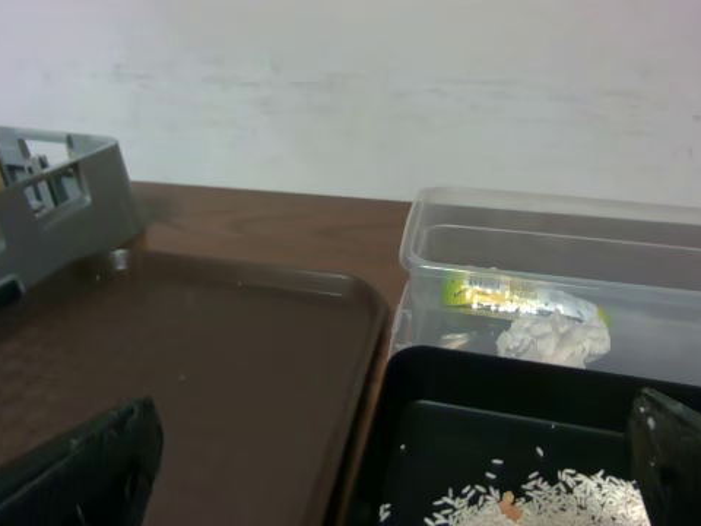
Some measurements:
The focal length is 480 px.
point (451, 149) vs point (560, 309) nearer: point (560, 309)
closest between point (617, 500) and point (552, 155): point (617, 500)
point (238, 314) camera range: 41cm
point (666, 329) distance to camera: 38cm
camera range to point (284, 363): 36cm
